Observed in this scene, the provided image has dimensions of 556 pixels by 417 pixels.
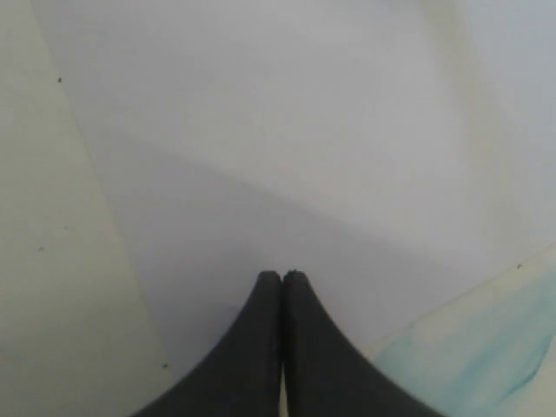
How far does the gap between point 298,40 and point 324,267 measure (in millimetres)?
85

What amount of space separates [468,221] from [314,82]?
0.245 ft

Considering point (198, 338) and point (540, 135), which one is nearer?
point (198, 338)

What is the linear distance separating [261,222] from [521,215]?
0.321 ft

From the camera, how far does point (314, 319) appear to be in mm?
89

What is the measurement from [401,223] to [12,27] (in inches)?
5.65

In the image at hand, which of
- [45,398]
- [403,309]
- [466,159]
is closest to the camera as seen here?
[45,398]

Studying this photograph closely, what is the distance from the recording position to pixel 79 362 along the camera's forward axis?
11.5cm

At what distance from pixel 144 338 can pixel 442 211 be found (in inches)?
4.19

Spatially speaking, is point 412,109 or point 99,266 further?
point 412,109

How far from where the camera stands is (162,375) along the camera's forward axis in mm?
118

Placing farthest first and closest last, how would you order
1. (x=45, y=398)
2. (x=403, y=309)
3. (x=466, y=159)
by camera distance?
(x=466, y=159)
(x=403, y=309)
(x=45, y=398)

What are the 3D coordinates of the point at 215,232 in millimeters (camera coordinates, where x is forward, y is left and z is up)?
(133, 19, -13)

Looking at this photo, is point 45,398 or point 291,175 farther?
point 291,175

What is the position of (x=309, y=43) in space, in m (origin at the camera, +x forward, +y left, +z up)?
(0.163, -0.013, 0.055)

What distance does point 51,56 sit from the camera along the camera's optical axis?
0.456 feet

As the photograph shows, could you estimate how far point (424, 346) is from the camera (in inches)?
5.44

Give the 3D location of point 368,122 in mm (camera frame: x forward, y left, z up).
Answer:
(158, -34, 25)

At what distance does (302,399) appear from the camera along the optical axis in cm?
6.3

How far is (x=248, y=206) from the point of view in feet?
0.45

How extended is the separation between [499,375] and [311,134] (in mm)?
100

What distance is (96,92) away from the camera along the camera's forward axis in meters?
0.14

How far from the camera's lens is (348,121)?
156 millimetres
